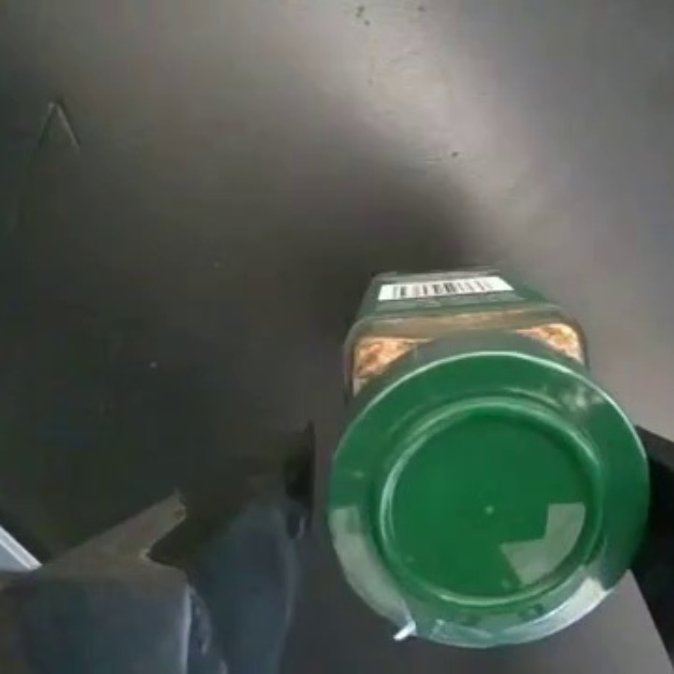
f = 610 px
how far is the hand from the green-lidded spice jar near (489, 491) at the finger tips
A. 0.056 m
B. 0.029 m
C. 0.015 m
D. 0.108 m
B. 0.029 m

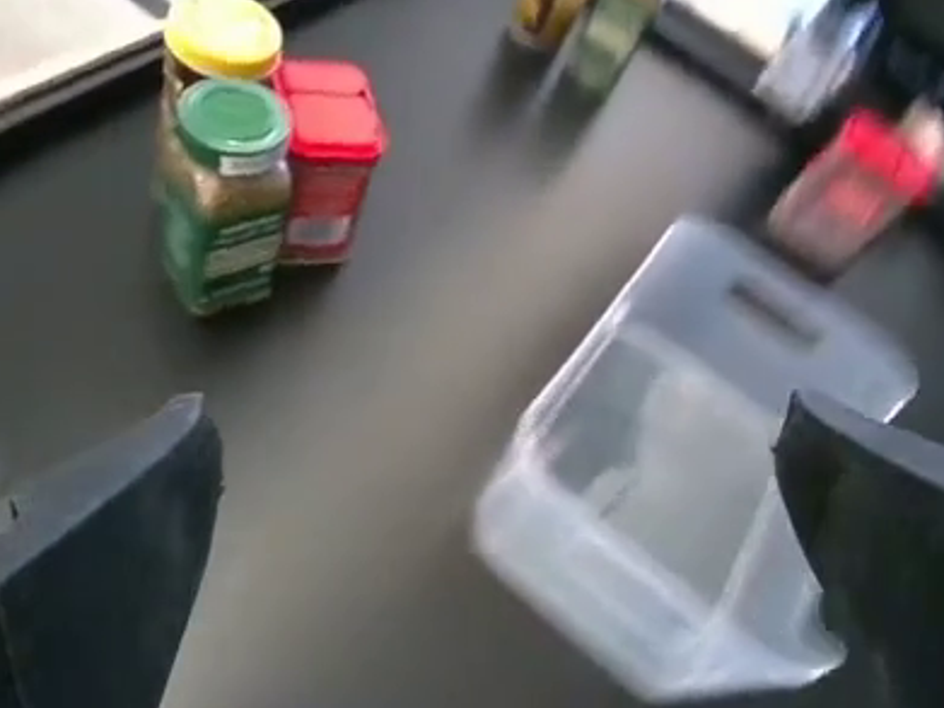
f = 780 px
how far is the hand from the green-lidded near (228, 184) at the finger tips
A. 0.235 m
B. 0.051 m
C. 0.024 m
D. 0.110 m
A. 0.235 m

